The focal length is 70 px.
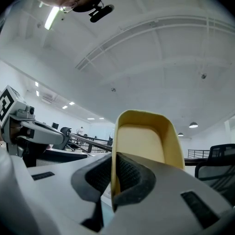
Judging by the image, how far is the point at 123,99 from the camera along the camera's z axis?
384.5 cm

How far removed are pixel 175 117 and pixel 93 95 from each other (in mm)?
5091

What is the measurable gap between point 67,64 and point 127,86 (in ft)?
8.21

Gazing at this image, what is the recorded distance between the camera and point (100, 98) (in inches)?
120.80

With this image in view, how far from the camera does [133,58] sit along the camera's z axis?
1.84 m

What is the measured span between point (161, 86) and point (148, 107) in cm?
167.7

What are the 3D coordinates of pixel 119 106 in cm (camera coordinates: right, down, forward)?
(12.1, -63.4, 402.7)

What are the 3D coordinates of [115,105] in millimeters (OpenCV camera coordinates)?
(-139, -669, 3761)

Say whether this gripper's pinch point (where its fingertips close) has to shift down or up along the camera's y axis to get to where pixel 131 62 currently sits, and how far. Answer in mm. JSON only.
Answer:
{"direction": "up", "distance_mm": 1929}

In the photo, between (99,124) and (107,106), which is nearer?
(107,106)

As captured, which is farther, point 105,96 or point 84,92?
point 105,96

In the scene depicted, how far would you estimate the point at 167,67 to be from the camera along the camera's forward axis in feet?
5.80

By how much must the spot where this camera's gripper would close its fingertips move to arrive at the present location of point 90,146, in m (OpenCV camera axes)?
(-0.539, 0.529, 1.165)

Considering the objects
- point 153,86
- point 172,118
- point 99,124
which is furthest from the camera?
point 99,124

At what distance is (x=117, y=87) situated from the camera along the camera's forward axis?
309.6 cm

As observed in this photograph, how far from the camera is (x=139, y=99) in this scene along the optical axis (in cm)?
358.2

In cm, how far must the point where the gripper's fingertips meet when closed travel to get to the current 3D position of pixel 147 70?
287.8

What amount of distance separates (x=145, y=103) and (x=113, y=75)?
7.341 feet

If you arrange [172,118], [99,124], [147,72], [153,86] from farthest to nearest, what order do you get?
[99,124], [172,118], [153,86], [147,72]

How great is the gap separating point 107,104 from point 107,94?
1.644ft

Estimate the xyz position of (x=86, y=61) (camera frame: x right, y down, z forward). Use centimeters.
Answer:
(-101.7, -182.1, 176.7)

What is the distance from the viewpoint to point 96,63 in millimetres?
2105

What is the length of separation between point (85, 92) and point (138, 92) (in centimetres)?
238.6

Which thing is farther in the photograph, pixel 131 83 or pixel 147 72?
pixel 131 83

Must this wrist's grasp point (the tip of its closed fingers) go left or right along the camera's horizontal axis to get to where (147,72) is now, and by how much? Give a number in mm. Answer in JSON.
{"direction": "right", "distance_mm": 1096}

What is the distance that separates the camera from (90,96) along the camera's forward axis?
2.70 m

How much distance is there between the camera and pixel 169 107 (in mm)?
3369
